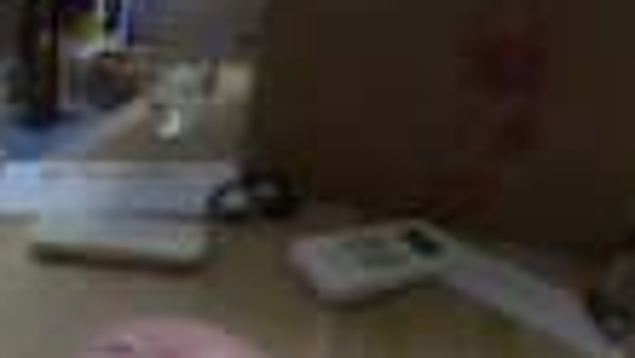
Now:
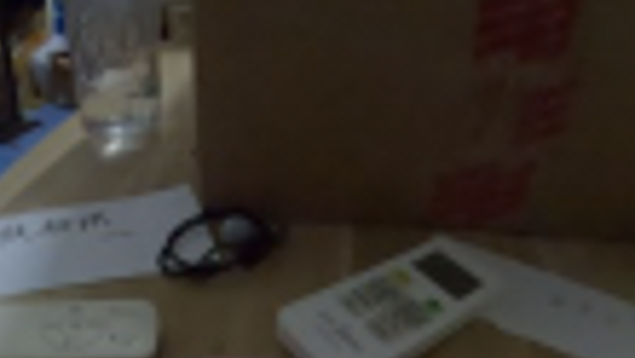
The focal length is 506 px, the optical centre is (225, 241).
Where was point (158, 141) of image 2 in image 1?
[207, 130]
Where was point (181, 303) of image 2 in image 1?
[221, 234]
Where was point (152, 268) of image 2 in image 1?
[201, 210]
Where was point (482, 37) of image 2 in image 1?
[466, 73]
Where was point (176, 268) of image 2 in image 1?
[219, 211]
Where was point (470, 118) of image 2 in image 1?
[452, 134]
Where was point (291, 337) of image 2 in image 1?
[301, 259]
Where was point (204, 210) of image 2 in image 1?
[244, 177]
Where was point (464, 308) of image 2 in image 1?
[429, 265]
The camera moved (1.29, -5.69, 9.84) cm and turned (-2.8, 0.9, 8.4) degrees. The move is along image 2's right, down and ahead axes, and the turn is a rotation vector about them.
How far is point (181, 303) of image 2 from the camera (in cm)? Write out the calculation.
Same point in image 1: (221, 234)
Lens distortion: small
Without the rotation = (221, 234) rotated by (2.8, -0.9, -8.4) degrees = (210, 211)
Shift in y = 211 − 303 = -92 px
Pixels from centre = 211 − 241 = -30 px
Depth = (focal length × move down − pixels from centre × move ahead) / shift = (506 × (-5.69) − (-30) × 9.84) / (-92) = (-2879.14 − (-295.2)) / (-92) = -2583.94 / (-92) = 28.1 cm
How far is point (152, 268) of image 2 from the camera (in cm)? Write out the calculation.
Same point in image 1: (201, 210)
Lens distortion: small
Without the rotation = (201, 210) rotated by (2.8, -0.9, -8.4) degrees = (187, 190)
Shift in y = 190 − 268 = -78 px
Pixels from centre = 190 − 241 = -51 px
Depth = (focal length × move down − pixels from centre × move ahead) / shift = (506 × (-5.69) − (-51) × 9.84) / (-78) = (-2879.14 − (-501.84)) / (-78) = -2377.3 / (-78) = 30.5 cm
